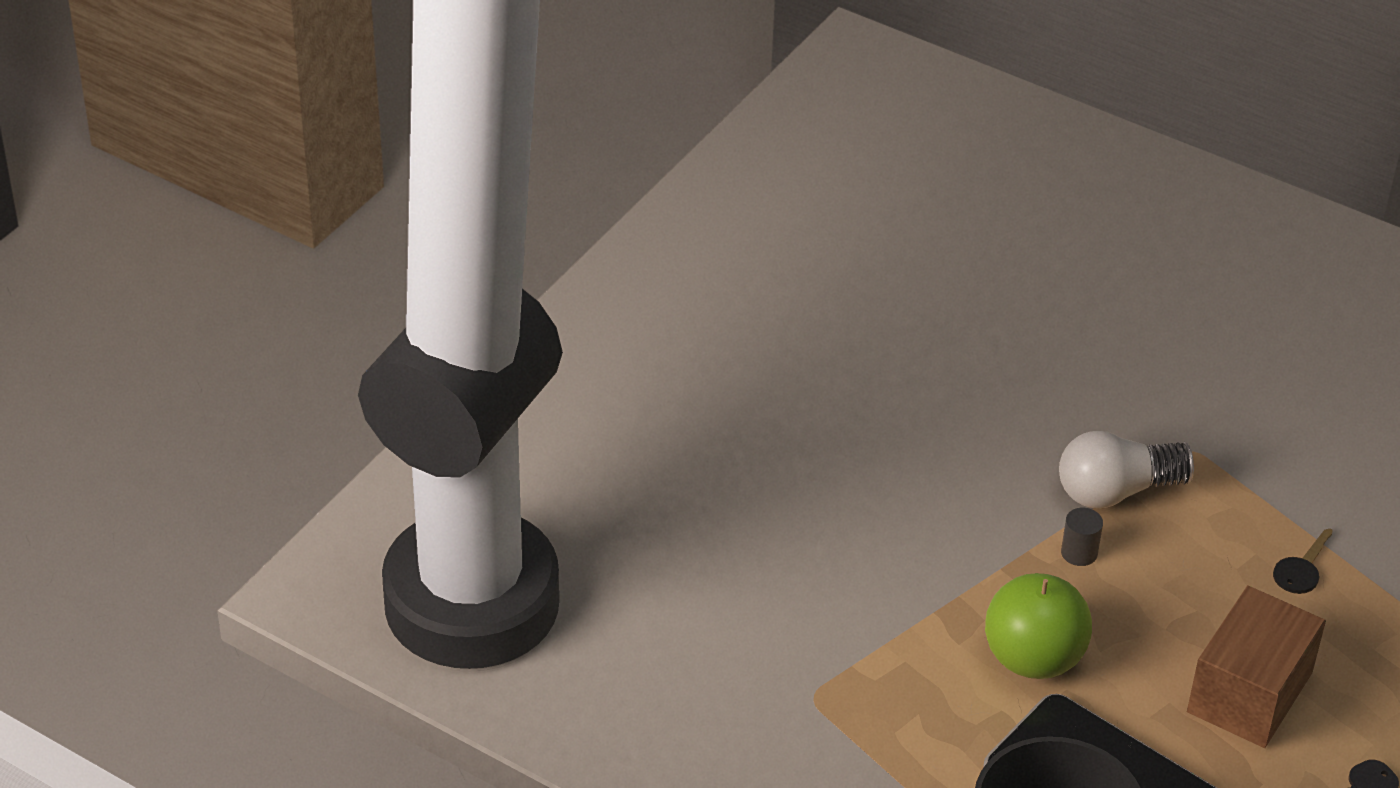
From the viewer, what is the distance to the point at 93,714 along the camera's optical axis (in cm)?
261.8

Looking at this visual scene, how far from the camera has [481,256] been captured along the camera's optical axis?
1445mm

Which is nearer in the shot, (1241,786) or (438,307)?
(438,307)

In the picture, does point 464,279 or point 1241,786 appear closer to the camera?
point 464,279

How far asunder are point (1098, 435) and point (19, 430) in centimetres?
146.8

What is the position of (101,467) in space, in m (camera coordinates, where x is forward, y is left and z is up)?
(2.841, 0.584, -0.072)

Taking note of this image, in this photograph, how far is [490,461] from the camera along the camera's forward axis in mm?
1556

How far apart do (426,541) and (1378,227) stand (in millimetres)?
710

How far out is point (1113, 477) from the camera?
1.71 metres

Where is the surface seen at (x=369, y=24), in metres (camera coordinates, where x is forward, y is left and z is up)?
(2.992, 0.340, 0.380)

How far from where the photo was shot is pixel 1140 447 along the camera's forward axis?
5.660 ft

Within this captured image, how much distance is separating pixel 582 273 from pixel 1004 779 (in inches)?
20.82

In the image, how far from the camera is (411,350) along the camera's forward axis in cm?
150.4

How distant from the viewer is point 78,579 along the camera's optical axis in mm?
2735

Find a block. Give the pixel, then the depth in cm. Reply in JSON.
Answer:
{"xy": [1255, 666], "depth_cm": 159.2}

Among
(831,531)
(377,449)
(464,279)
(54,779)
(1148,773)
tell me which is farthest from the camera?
(377,449)

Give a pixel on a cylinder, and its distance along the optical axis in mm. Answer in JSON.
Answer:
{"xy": [1081, 536], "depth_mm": 1689}

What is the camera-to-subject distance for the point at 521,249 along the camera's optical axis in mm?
1470

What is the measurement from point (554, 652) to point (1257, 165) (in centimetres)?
140.5
